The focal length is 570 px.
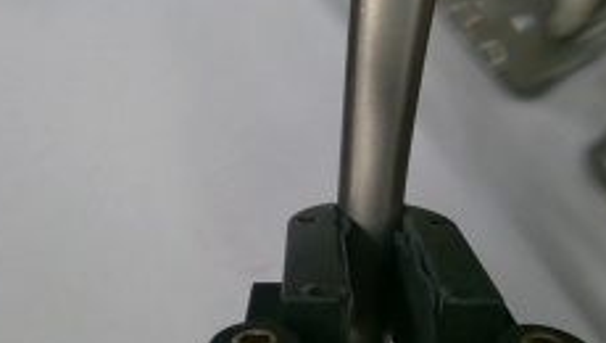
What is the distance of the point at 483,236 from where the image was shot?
18.5cm

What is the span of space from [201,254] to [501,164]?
10.6 cm

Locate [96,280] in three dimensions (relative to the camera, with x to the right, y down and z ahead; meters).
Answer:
(-0.072, 0.038, 0.197)

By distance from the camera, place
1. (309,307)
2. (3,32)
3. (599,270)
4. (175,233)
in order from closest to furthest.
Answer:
(309,307) < (599,270) < (175,233) < (3,32)

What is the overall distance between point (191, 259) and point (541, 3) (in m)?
0.132

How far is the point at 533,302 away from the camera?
177 millimetres

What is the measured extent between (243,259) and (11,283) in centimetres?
8.4

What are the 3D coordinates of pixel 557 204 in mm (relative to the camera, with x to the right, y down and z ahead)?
(83, 11, 185)

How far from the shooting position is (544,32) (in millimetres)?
160

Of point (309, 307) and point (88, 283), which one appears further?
point (88, 283)

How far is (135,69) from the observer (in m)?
0.220

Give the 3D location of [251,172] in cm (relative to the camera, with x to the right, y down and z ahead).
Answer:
(-1.8, 0.1, 20.2)

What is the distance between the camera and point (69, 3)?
23.3 centimetres

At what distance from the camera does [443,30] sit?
0.683ft

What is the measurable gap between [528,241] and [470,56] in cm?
6.8

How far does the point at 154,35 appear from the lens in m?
0.223

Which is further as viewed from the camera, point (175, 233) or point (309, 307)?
point (175, 233)

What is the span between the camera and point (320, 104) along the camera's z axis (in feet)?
0.675

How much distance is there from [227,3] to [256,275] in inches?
4.11

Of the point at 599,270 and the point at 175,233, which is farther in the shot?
the point at 175,233

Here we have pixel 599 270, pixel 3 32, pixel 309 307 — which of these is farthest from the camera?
pixel 3 32

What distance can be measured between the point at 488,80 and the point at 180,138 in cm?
11.1

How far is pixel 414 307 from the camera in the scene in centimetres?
8.0
